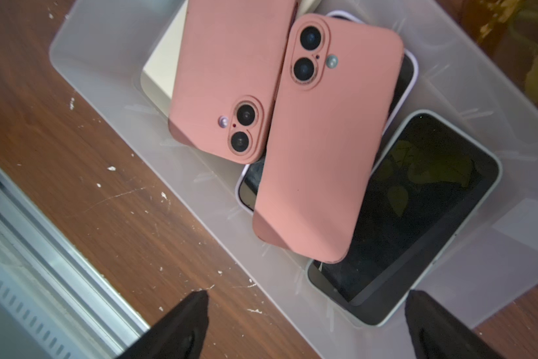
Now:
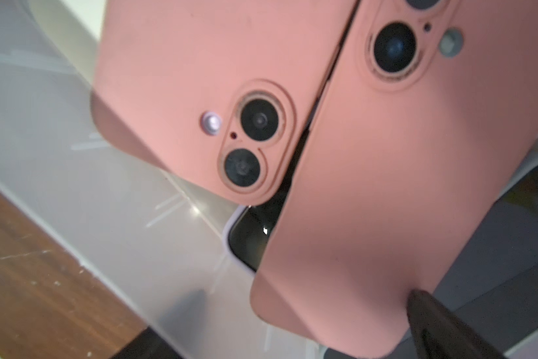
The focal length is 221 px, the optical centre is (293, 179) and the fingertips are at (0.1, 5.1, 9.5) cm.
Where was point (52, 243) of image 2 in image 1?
[147, 182]
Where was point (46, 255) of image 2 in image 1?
[142, 191]
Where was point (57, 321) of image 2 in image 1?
[144, 242]
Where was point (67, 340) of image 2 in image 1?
[148, 257]
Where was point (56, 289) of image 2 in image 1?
[145, 216]
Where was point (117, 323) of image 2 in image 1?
[181, 240]
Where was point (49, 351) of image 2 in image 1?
[136, 266]
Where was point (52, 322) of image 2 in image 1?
[141, 242]
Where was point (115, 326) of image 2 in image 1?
[180, 243]
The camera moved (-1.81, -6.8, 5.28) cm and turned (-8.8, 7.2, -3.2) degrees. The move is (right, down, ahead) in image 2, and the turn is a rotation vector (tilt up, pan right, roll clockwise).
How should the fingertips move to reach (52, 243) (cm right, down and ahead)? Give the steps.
Match in image 1: (147, 182)
Lens distortion: small
Corrected for the turn = (147, 182) rotated by (8.8, -7.2, 3.2) degrees = (102, 136)
Disparity in y = 136 - 243 = -107 px
Pixels from centre = 136 - 179 = -43 px
Depth = (focal length · move down - pixels from centre · move ahead) / disparity = (221 · (-6.8) - (-43) · 5.28) / (-107) = (-1502.8 - (-227.04)) / (-107) = -1275.76 / (-107) = 11.9 cm
Right of the camera ≈ -13.1 cm
Down from the camera ≈ 3.2 cm
From the fingertips = (right, down, depth) - fingertips = (-13.1, 3.2, 11.9) - (0.1, 5.1, 9.5) = (-13.2, -1.9, 2.4) cm
Between the fingers? no
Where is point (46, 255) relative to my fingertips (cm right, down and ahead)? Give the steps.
Match in image 1: (142, 191)
Lens distortion: small
Corrected for the turn = (142, 191) rotated by (8.8, -7.2, 3.2) degrees = (96, 146)
Disparity in y = 146 - 255 = -109 px
Pixels from centre = 146 - 179 = -33 px
Depth = (focal length · move down - pixels from centre · move ahead) / disparity = (221 · (-6.8) - (-33) · 5.28) / (-109) = (-1502.8 - (-174.24)) / (-109) = -1328.56 / (-109) = 12.2 cm
Right of the camera ≈ -13.7 cm
Down from the camera ≈ 4.0 cm
From the fingertips = (right, down, depth) - fingertips = (-13.7, 4.0, 12.2) - (0.1, 5.1, 9.5) = (-13.8, -1.1, 2.7) cm
Between the fingers? no
